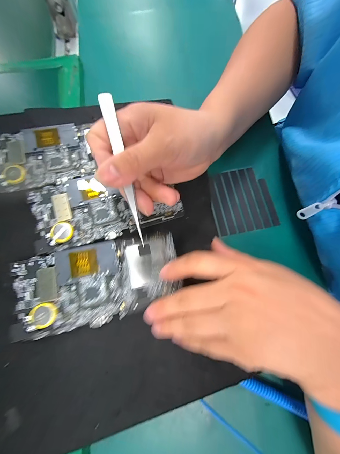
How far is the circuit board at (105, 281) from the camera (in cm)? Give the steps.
Edges: (13, 290), (176, 256)
Physical size across the line of sight ≈ 16.4 cm
Size in pixels = √((176 − 13)² + (290 − 256)²) = 167 px
Focal length ≈ 180 px
Distance from the camera = focal length × physical size ÷ size in pixels = 180 × 16.4 ÷ 167 = 17.7 cm
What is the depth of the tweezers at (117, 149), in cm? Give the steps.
Edges: (103, 93), (142, 246)
Physical size across the line of sight ≈ 13.1 cm
Size in pixels = √((142 − 103)² + (246 − 93)²) = 158 px
Distance from the camera = focal length × physical size ÷ size in pixels = 180 × 13.1 ÷ 158 = 14.9 cm
